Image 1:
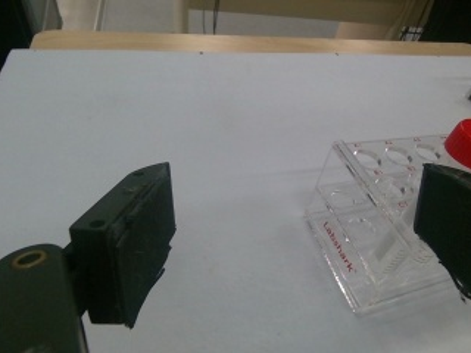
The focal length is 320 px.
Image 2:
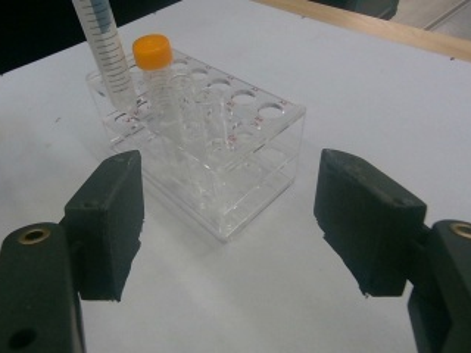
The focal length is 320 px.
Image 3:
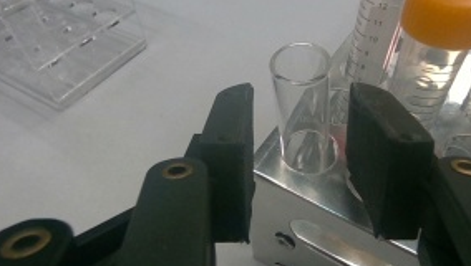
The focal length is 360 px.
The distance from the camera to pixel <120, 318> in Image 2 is 19.0 cm.
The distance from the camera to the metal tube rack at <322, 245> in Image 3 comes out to 12.3 cm.
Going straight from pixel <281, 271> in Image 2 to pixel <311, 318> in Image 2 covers 3.3 cm.
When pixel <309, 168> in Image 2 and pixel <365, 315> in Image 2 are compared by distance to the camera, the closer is pixel <365, 315> in Image 2.
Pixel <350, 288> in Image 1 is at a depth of 19.5 cm.
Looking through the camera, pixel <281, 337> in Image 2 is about 18.4 cm away.
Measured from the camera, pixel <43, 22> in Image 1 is 140.6 cm away.
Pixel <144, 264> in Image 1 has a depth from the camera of 8.0 cm.
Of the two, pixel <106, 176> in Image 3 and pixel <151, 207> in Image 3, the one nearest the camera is pixel <151, 207> in Image 3.
